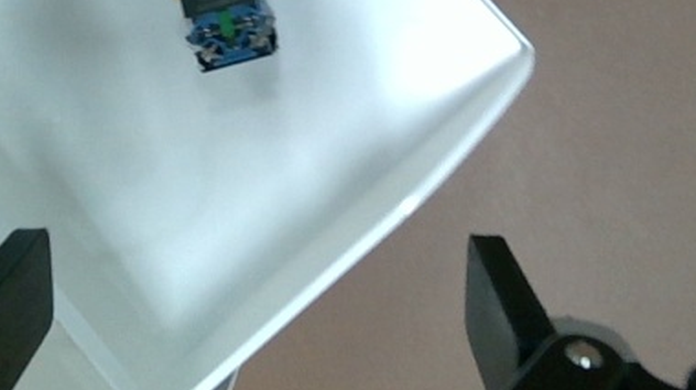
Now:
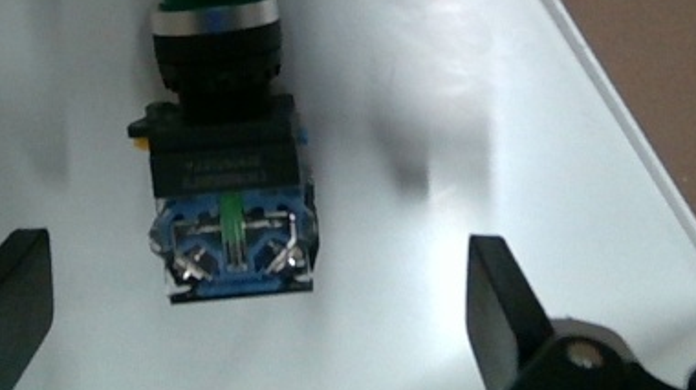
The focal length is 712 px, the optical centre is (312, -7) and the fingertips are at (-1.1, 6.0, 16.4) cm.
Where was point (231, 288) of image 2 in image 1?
[231, 59]
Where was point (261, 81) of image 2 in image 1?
out of view
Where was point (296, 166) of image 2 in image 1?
out of view
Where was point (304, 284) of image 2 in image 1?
[271, 52]
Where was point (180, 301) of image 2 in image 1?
[206, 70]
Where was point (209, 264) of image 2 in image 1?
[218, 50]
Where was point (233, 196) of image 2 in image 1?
[224, 12]
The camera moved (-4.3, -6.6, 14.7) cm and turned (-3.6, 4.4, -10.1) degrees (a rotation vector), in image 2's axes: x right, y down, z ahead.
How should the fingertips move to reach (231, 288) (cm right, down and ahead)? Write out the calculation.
Match in image 1: (231, 59)
Lens distortion: small
Without the rotation = (231, 59) rotated by (3.6, -4.4, 10.1) degrees = (169, -5)
Disparity in y = -5 - 288 = -293 px
Pixels from centre = -5 - (-7) = 2 px
Depth = (focal length * move down - pixels from centre * move ahead) / disparity = (712 * (-6.6) - 2 * 14.7) / (-293) = (-4699.2 - 29.4) / (-293) = -4728.6 / (-293) = 16.1 cm
Right of the camera = (x - centre x) * depth / focal length = (231 - 312) * 16.1 / 712 = -1.8 cm
Down from the camera = (y - centre y) * depth / focal length = (288 - (-7)) * 16.1 / 712 = 6.7 cm
Offset = (right, down, depth) - fingertips = (-1.8, 6.7, 16.1) - (-1.1, 6.0, 16.4) = (-0.7, 0.7, -0.3) cm
Between the fingers? yes
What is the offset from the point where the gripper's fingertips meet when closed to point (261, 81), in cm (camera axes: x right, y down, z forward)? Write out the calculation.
Match in image 1: out of view, so can't triangulate
Depth ≈ 16.1 cm
Right of the camera = (x - centre x) * depth / focal length = (261 - 312) * 16.1 / 712 = -1.2 cm
Down from the camera = (y - centre y) * depth / focal length = (81 - (-7)) * 16.1 / 712 = 2.0 cm
Offset = (right, down, depth) - fingertips = (-1.2, 2.0, 16.1) - (-1.1, 6.0, 16.4) = (-0.1, -4.0, -0.3) cm
Between the fingers? no
